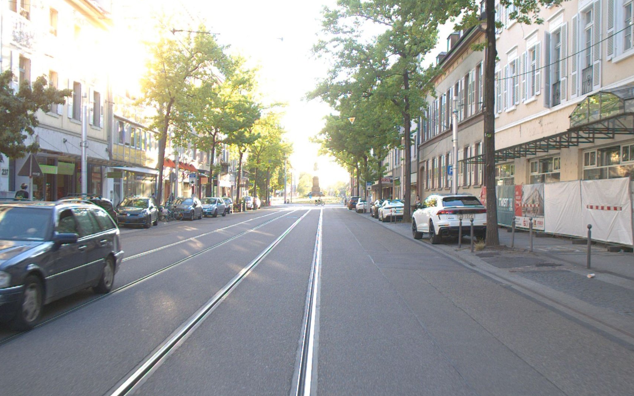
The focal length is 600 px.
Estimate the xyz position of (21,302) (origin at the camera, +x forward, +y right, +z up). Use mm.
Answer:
(6811, -3279, -1106)

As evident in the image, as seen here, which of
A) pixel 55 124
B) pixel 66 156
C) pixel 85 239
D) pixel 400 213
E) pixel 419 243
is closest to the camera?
pixel 85 239

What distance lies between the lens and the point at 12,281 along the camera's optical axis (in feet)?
22.5

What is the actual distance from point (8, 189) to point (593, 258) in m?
23.7

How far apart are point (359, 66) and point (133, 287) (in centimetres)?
2861

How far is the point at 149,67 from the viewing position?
3417 cm

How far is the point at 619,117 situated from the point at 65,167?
90.3 feet

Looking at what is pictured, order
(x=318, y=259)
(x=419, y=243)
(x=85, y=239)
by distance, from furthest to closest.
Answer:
(x=419, y=243), (x=318, y=259), (x=85, y=239)

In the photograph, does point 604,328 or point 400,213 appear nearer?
point 604,328

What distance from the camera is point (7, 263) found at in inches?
272

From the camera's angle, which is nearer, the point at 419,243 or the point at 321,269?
the point at 321,269

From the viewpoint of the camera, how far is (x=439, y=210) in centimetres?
2057

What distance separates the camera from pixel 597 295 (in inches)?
385

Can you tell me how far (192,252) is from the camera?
16453mm

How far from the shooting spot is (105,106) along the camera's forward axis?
38.4 metres

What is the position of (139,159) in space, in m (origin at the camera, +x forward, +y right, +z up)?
(45.52, -13.22, 2.74)

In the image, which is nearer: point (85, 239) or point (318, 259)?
point (85, 239)

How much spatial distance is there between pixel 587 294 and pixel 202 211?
35.4 metres

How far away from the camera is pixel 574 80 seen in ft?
71.8

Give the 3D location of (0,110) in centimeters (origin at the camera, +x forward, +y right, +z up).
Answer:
(1844, -950, 252)

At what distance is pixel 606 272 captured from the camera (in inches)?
489

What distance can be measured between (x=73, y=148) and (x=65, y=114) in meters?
1.91

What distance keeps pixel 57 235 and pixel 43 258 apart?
78cm
